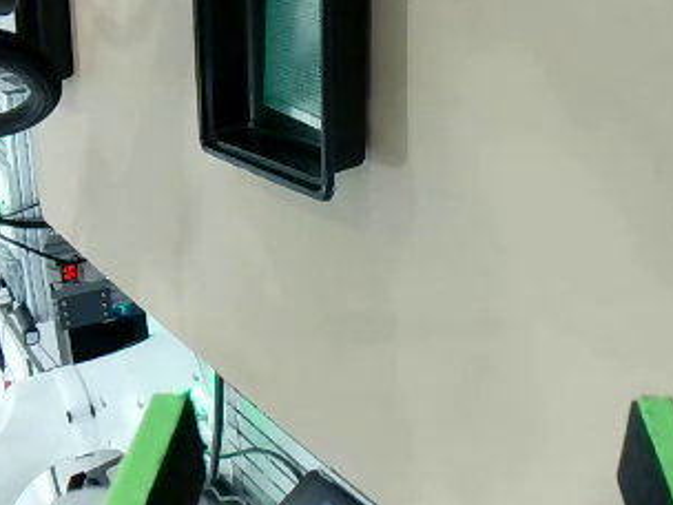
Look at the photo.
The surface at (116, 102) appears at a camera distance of sixty-six centimetres.
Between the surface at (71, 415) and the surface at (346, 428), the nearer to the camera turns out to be the surface at (346, 428).
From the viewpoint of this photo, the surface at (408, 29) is thirty-three centimetres away.
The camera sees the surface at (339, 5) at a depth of thirty-three centimetres.
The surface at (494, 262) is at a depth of thirty-two centimetres.
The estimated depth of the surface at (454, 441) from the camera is thirty-six centimetres.
